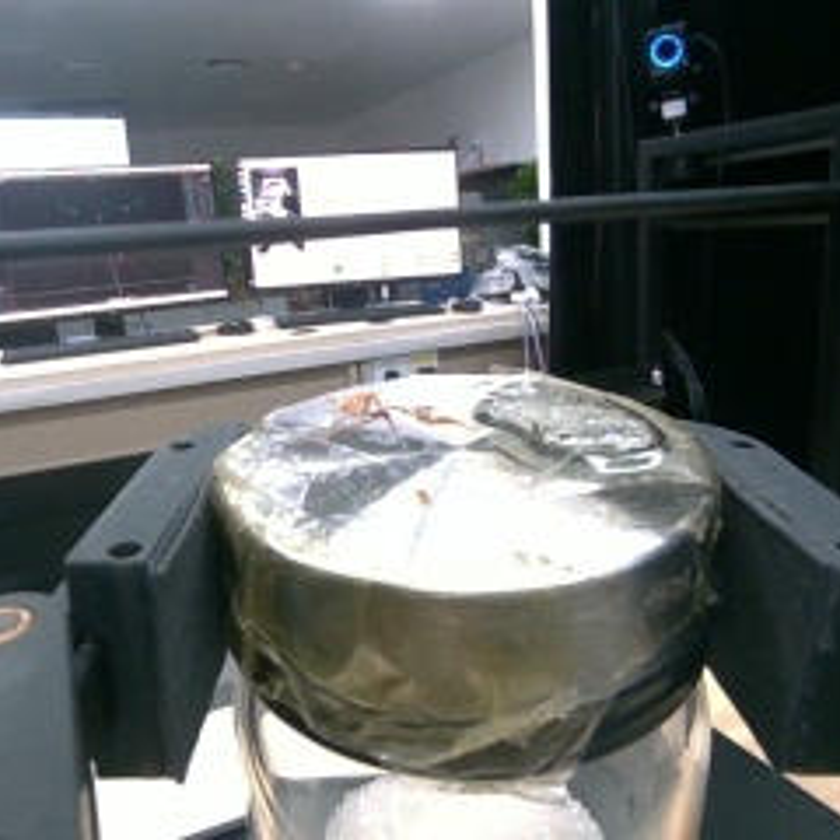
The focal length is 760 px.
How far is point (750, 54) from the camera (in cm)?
115.4
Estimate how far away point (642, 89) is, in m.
1.266
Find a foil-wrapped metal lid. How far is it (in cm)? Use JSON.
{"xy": [470, 516], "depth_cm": 7.7}
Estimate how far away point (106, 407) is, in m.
1.441
